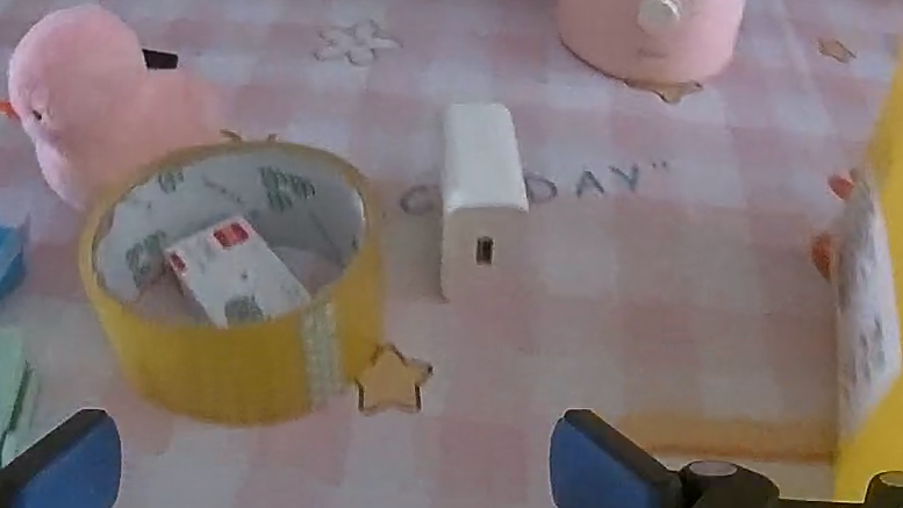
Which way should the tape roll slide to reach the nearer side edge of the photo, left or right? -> left
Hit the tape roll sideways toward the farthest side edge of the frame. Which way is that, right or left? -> right
